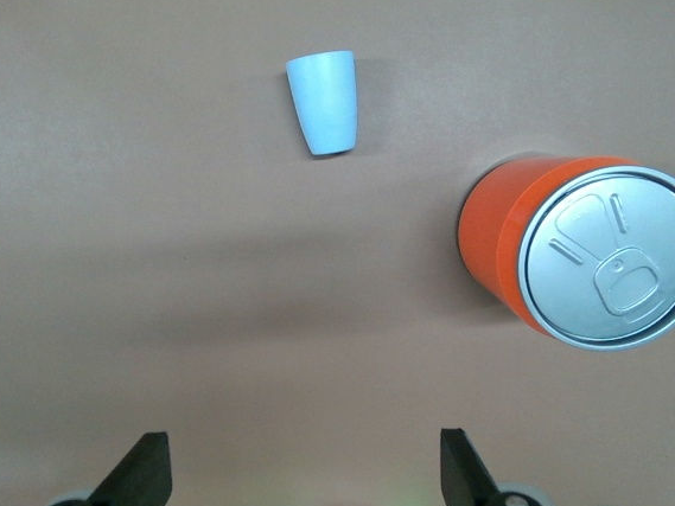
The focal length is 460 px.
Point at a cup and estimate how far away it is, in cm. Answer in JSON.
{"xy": [324, 101], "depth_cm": 51.3}
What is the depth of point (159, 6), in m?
0.552
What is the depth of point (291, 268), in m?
0.619
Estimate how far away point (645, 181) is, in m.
0.380
